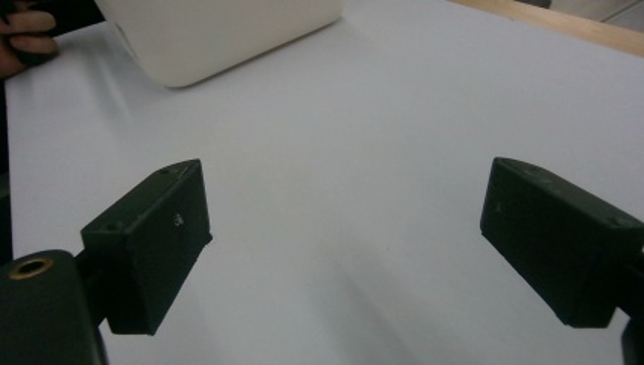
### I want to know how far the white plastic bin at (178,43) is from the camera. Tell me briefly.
29.8 cm or so.

